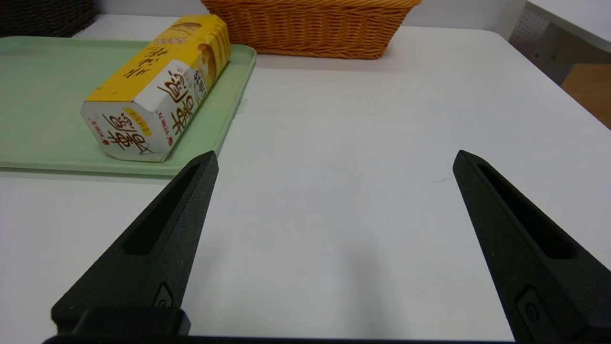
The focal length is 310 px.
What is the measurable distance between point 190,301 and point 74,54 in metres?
0.43

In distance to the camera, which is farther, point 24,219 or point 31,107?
point 31,107

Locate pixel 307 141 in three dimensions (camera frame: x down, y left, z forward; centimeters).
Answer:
(-3.2, 0.0, 30.4)

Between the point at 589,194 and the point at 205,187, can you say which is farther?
the point at 589,194

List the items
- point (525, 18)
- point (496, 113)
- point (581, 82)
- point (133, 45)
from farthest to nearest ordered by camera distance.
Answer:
point (581, 82)
point (525, 18)
point (133, 45)
point (496, 113)

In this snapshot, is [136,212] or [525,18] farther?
[525,18]

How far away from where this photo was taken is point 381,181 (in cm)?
26.5

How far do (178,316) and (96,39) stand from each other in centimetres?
52.8

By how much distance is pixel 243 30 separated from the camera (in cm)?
42.2

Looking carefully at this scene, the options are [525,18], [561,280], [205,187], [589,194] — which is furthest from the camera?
[525,18]

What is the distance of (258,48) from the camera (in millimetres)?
449

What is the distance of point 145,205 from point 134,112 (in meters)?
0.07

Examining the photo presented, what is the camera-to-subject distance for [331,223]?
232 mm

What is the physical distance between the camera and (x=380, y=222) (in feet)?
0.77

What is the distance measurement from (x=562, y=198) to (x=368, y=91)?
223 millimetres

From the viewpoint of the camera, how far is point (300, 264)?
20.6 cm

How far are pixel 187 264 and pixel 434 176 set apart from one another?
0.23m

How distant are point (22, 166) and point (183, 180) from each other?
25.8 centimetres

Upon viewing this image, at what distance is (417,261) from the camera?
21.0cm

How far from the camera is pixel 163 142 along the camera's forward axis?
0.26 metres

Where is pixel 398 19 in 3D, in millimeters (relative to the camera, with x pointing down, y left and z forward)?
(-197, -116, 393)

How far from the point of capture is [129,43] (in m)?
0.45

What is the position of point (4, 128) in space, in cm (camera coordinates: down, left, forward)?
(-4.5, 30.0, 30.3)
